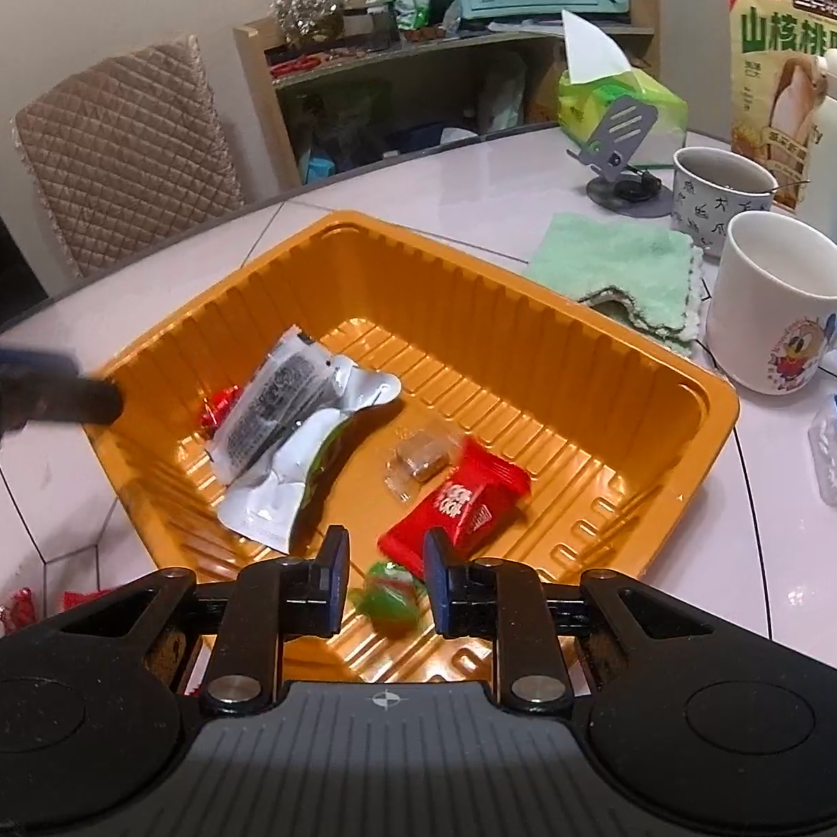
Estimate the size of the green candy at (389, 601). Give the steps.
Real size ~ 2.6 cm
Opposite edges: (370, 621), (414, 578)
Apparent size = sqrt((414 - 370)**2 + (621 - 578)**2) = 62 px
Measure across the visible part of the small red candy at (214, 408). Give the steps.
Real size ~ 3.1 cm
Opposite edges: (200, 430), (228, 387)
Apparent size = sqrt((228 - 200)**2 + (430 - 387)**2) = 51 px
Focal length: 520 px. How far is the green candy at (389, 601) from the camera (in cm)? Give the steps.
Depth = focal length * real size / apparent size = 520 * 2.6 / 62 = 21.8 cm
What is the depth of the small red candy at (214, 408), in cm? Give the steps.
Depth = focal length * real size / apparent size = 520 * 3.1 / 51 = 31.6 cm
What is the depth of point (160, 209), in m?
0.980
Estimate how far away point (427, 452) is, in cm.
25.6
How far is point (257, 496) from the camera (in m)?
0.259
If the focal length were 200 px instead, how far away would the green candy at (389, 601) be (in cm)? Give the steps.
Depth = focal length * real size / apparent size = 200 * 2.6 / 62 = 8.4 cm
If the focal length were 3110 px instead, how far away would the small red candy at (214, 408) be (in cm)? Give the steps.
Depth = focal length * real size / apparent size = 3110 * 3.1 / 51 = 189.0 cm
